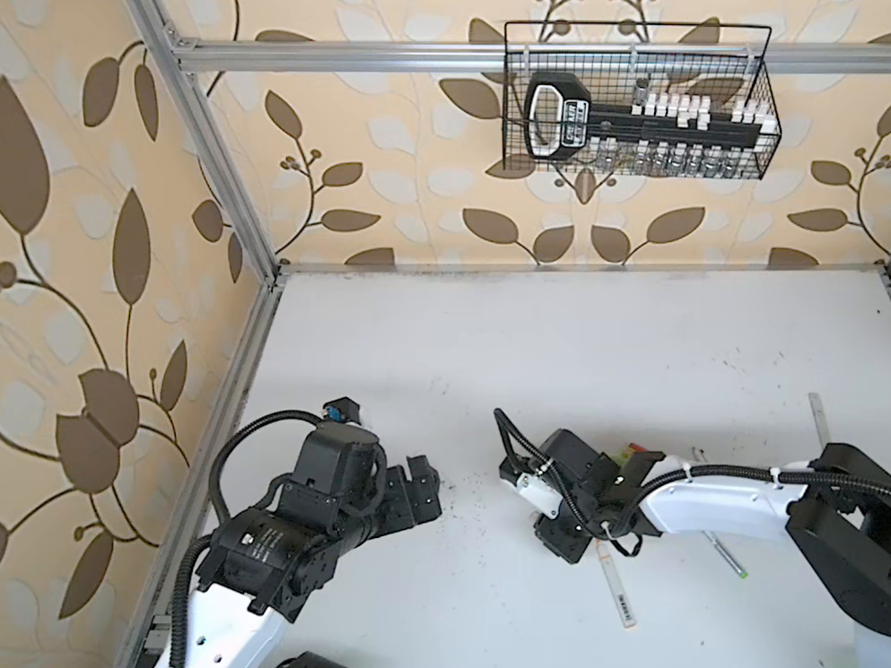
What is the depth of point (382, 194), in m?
1.163
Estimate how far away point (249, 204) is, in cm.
118.3
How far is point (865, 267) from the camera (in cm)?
125.0
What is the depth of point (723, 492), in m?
0.578
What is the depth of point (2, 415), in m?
0.669
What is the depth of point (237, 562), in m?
0.496
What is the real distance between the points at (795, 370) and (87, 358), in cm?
102.0
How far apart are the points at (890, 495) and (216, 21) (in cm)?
101.9
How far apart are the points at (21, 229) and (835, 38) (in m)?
1.047
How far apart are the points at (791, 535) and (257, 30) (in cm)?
94.9
